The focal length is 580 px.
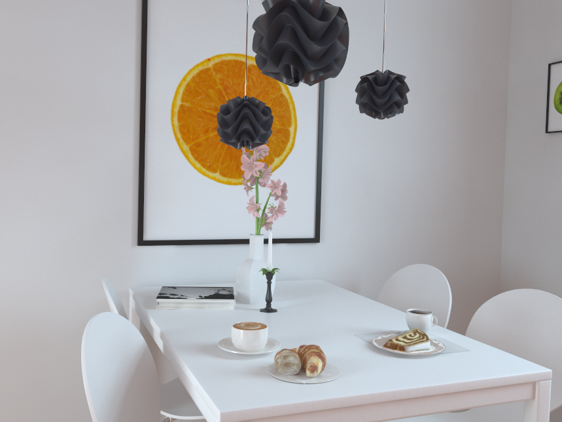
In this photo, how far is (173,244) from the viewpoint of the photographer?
2.34 m

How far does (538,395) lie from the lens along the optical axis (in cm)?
141

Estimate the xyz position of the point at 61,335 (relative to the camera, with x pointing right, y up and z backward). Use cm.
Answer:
(-84, -47, -222)

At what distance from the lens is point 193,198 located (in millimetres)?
2368

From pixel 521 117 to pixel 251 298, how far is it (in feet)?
5.66

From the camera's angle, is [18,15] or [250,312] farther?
[18,15]

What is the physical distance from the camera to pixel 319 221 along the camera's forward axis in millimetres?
2586

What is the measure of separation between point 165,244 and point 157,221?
10cm

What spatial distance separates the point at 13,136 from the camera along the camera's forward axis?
2.11 meters

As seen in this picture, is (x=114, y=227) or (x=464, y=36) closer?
(x=114, y=227)

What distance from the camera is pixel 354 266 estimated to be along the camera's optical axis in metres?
2.69

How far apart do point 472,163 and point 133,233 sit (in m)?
1.69

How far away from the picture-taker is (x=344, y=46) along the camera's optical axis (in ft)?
5.87

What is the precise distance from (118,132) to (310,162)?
83 centimetres

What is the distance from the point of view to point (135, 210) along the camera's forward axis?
7.52 feet

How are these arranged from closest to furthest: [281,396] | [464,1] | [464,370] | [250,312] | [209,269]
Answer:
[281,396] → [464,370] → [250,312] → [209,269] → [464,1]

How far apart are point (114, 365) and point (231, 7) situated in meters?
1.56

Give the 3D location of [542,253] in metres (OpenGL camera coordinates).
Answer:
(1.23, -0.20, -2.77)

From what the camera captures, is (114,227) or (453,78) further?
(453,78)

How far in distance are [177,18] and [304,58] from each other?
856 mm

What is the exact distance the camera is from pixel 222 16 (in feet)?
7.76

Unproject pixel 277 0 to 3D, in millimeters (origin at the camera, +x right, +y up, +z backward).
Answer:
(-10, 626, -1714)

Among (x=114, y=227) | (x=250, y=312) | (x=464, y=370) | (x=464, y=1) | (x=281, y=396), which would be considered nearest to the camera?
(x=281, y=396)
